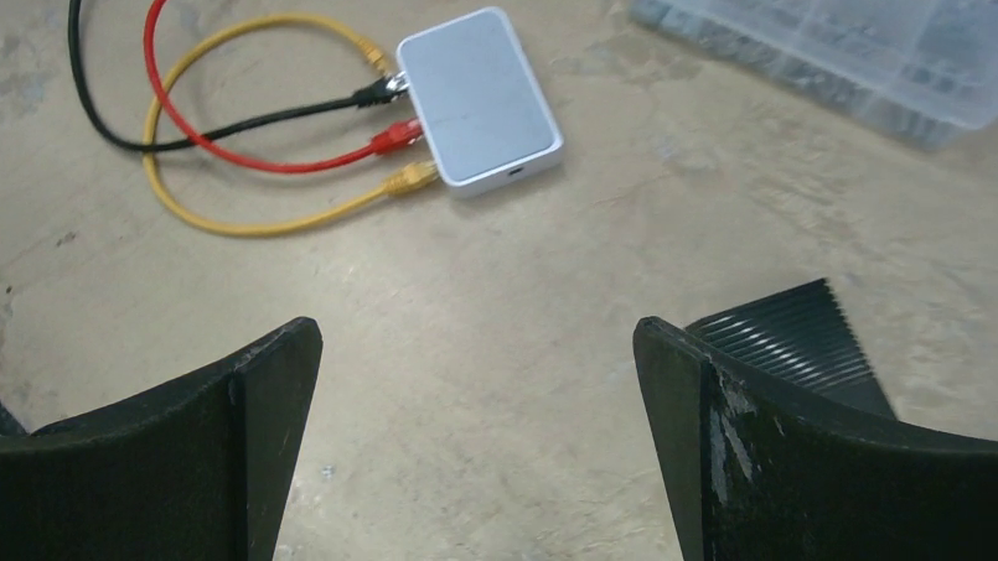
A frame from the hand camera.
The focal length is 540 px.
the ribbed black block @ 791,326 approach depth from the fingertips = 0.071 m
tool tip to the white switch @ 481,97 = 0.203 m
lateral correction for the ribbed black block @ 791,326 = 0.148 m to the right
